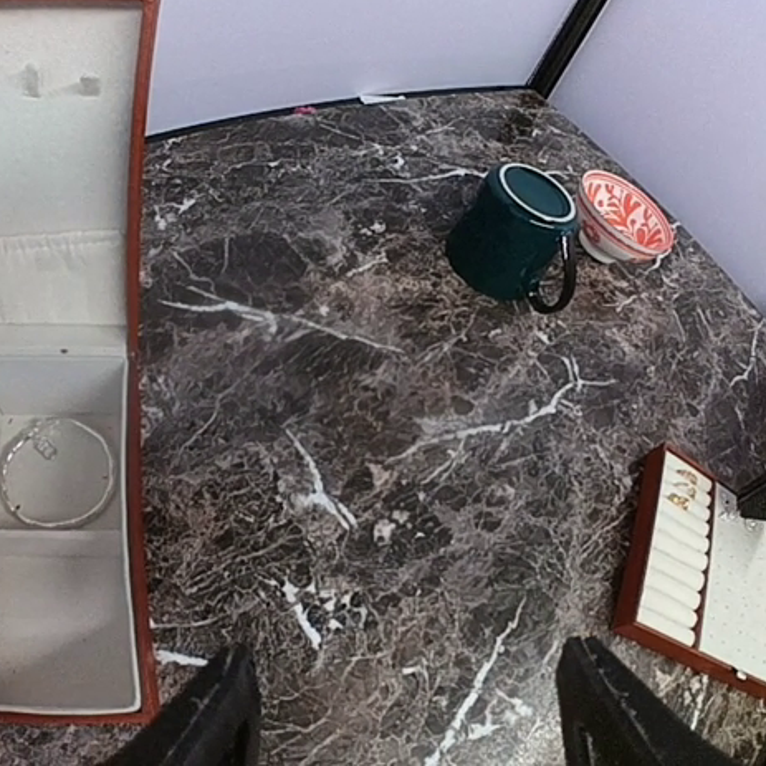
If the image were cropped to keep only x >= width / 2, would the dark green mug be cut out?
no

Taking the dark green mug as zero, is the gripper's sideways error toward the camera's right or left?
left

